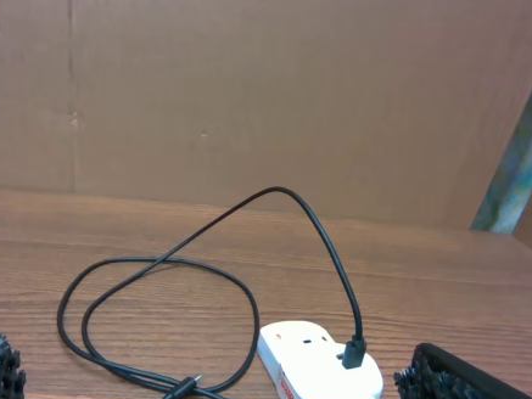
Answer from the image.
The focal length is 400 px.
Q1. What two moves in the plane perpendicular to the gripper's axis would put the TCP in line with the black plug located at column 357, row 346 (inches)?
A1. Right: 3.6in and down: 4.7in

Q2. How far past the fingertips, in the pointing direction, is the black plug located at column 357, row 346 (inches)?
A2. Roughly 5.3in

